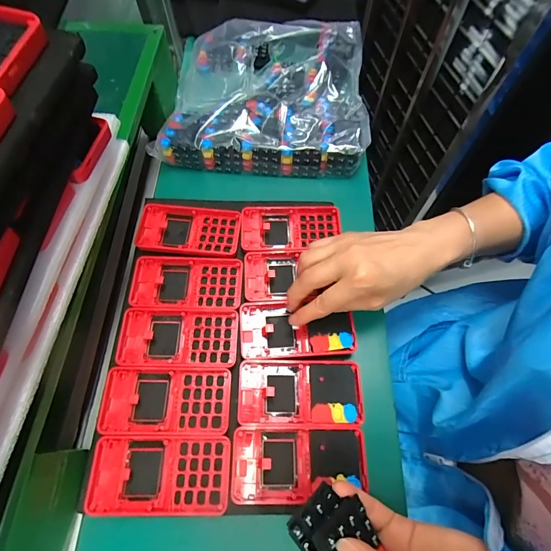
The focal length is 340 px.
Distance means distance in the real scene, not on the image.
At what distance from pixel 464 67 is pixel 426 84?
0.335 feet

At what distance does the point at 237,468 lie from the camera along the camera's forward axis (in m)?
0.310

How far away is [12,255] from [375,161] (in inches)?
38.01

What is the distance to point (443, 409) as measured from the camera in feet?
1.043

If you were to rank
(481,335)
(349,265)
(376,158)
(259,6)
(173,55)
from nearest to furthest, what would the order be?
1. (349,265)
2. (481,335)
3. (173,55)
4. (259,6)
5. (376,158)

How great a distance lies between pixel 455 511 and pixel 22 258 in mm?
415

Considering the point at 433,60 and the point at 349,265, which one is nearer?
the point at 349,265

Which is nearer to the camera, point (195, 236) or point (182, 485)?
point (182, 485)

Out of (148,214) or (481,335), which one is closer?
(481,335)

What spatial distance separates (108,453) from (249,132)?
405 mm

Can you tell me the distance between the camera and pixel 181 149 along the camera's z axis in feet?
1.470

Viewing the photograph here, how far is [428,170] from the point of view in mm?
753

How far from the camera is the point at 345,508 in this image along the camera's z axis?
262mm

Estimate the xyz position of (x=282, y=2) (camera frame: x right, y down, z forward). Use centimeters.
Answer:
(1.3, -50.3, 61.8)

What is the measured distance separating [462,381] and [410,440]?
0.091m

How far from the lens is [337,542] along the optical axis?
245 mm

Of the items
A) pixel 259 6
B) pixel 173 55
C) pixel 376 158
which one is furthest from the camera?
pixel 376 158

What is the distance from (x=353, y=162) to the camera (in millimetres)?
455

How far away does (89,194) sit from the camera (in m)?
0.272

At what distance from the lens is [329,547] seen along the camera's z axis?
0.244m

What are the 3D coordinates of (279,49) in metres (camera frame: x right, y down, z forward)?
(0.007, -0.386, 0.573)

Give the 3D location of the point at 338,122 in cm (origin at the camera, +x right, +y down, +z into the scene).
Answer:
(8.6, -20.8, 45.6)

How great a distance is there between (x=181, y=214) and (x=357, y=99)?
30.5cm
